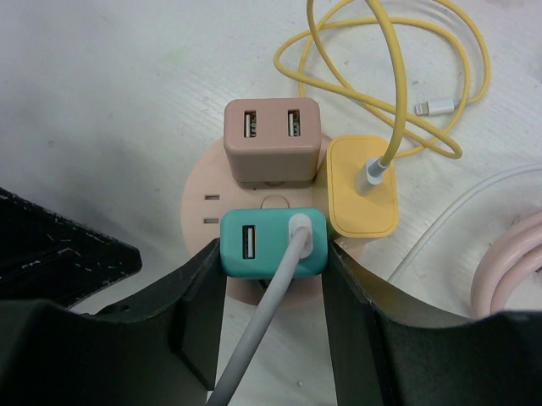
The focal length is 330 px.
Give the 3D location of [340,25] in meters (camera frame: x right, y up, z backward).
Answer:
(0.040, 0.117, -0.211)

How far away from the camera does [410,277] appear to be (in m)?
0.20

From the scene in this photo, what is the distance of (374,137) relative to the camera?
0.13 metres

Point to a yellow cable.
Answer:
(399, 76)

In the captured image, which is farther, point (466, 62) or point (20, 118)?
point (20, 118)

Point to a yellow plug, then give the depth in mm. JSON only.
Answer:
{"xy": [363, 187], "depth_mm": 123}

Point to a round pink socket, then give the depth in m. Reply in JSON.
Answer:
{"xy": [209, 204], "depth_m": 0.175}

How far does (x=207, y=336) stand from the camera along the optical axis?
0.10 metres

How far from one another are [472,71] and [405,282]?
135mm

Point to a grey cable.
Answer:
(263, 331)

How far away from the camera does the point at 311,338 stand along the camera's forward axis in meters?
0.20

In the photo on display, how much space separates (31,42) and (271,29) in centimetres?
17.4

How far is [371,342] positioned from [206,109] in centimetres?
18.7

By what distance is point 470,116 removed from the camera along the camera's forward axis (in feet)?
0.65

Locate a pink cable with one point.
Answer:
[508, 271]

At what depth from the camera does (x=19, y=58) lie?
23.7 centimetres

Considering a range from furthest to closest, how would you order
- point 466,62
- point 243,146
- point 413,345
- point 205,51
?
point 205,51
point 466,62
point 243,146
point 413,345

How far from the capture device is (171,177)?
21.8 cm

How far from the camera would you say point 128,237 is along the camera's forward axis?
21.9 centimetres

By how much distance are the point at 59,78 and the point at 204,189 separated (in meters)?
0.15

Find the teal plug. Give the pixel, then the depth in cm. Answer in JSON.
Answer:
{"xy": [273, 244], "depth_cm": 12.4}

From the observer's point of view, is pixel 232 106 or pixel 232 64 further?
pixel 232 64

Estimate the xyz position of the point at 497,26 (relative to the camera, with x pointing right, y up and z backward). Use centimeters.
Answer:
(13.4, 11.1, -20.1)
